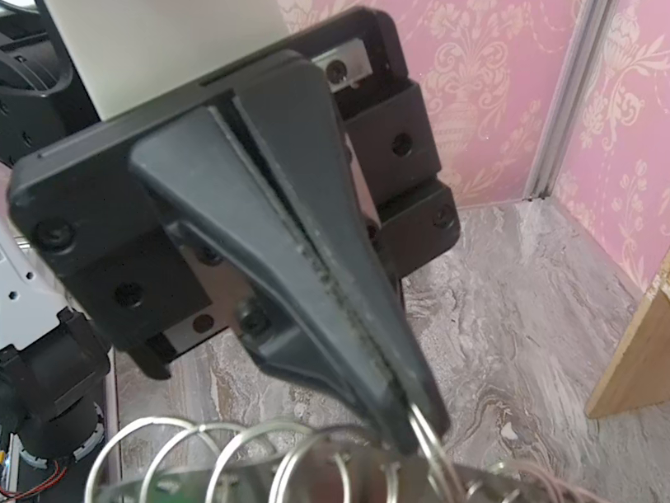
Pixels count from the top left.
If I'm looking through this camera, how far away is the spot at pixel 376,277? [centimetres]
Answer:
Approximately 9.9 centimetres.
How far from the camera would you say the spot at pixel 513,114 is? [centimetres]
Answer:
Depth: 90.7 centimetres.
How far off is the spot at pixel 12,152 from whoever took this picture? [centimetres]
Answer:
Maybe 26.3 centimetres.
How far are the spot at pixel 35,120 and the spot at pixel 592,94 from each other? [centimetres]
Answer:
Best guess: 85.8 centimetres.
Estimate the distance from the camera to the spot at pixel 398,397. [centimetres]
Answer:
It's about 8.6 centimetres away.
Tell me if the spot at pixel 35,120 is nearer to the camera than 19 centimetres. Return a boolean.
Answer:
False
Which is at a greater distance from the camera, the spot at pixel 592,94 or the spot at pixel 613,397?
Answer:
The spot at pixel 592,94 is further.
